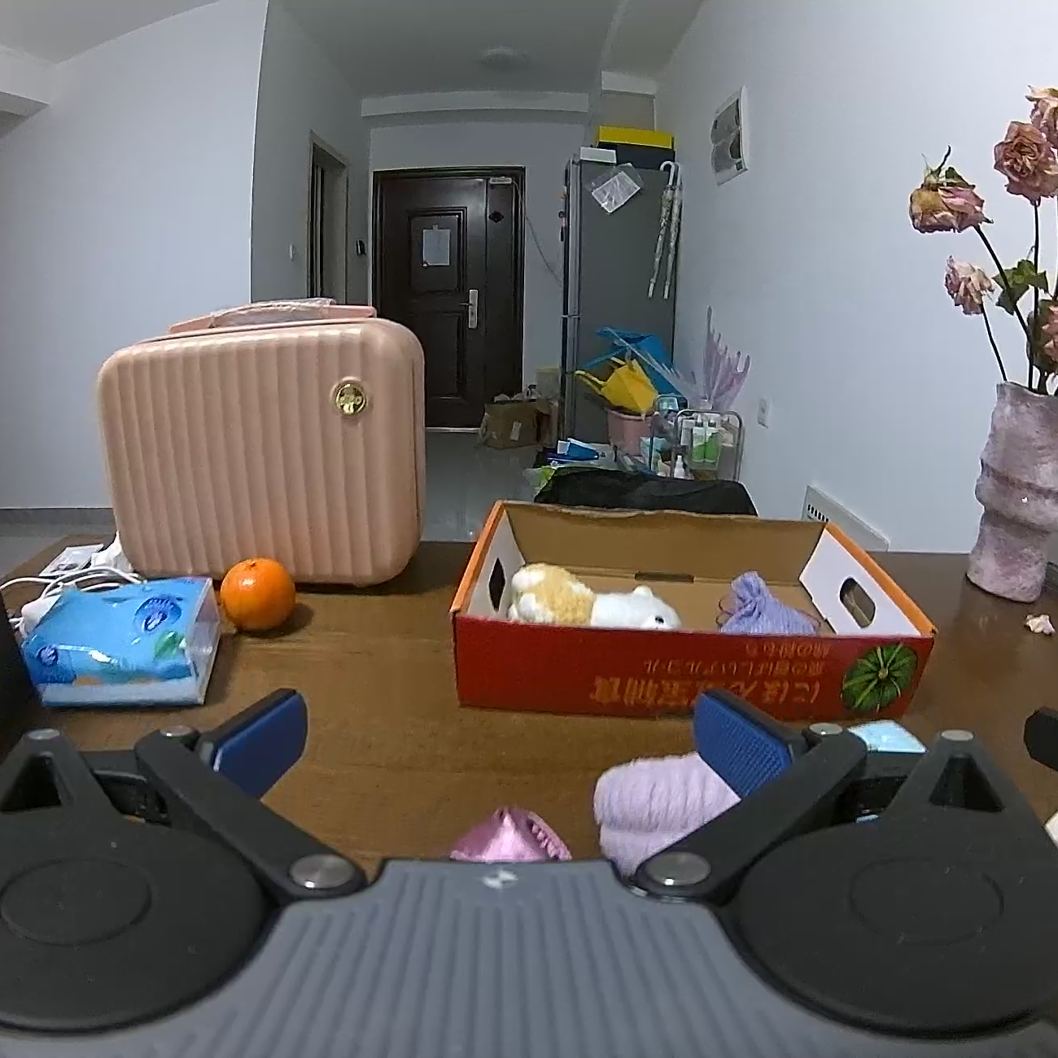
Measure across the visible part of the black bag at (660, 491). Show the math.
Real size ≈ 45.2 cm
Edge pixels: (545, 485), (749, 496)
Apparent size = √((749 − 545)² + (496 − 485)²) = 204 px
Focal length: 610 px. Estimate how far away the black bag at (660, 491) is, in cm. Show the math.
Distance from the camera = focal length × real size ÷ apparent size = 610 × 45.2 ÷ 204 = 135.2 cm
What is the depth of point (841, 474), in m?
1.358
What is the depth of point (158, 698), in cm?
36.5
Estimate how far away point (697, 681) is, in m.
0.366
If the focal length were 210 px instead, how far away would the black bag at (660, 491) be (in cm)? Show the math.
Distance from the camera = focal length × real size ÷ apparent size = 210 × 45.2 ÷ 204 = 46.5 cm
